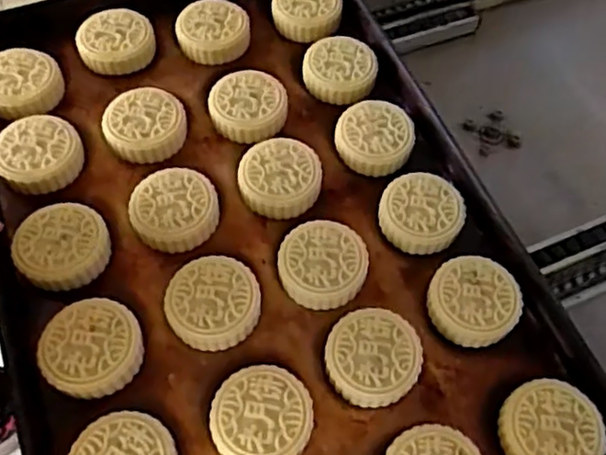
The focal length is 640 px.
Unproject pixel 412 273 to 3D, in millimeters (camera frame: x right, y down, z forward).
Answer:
(92, 38, 532)

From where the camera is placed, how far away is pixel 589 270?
547 mm

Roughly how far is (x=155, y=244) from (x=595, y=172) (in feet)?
1.53

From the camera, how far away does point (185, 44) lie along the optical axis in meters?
0.63

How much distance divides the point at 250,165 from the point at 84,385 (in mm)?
215

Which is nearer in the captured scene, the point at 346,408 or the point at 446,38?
the point at 346,408

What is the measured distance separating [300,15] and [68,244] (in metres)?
0.32

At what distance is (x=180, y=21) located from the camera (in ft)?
2.08

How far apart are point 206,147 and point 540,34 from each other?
0.43 m

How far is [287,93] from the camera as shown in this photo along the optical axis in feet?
2.01

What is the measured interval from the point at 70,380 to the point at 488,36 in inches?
21.58

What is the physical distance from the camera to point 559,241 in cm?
55.9

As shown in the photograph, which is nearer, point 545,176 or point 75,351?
point 75,351

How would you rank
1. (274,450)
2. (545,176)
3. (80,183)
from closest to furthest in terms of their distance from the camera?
(274,450)
(80,183)
(545,176)

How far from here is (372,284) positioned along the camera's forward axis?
53.1 cm

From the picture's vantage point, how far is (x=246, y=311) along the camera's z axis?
489 mm

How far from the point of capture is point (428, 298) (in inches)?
20.04

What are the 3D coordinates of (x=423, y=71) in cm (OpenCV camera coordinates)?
(13.4, -17.3, 69.6)

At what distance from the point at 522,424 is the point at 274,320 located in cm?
20.0

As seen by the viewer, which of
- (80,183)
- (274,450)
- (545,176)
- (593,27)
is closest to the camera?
(274,450)

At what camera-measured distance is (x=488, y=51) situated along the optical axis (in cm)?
69.9

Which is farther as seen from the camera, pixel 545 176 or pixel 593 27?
pixel 593 27

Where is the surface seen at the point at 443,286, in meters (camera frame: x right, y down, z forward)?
(0.112, 0.047, 0.505)
